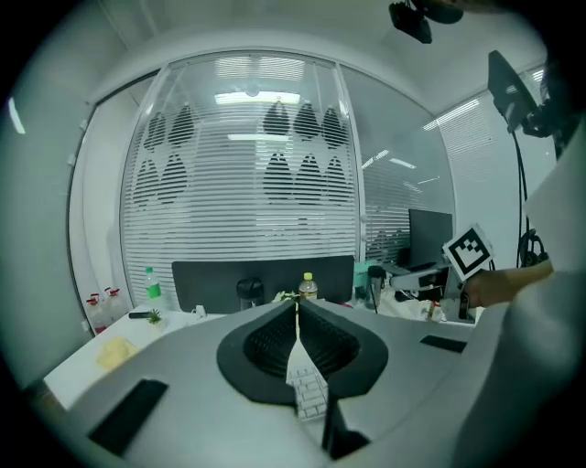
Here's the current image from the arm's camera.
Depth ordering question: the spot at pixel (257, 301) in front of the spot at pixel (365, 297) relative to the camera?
Yes.
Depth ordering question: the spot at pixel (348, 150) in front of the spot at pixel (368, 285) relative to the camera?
No.
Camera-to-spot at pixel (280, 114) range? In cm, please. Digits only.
59.3
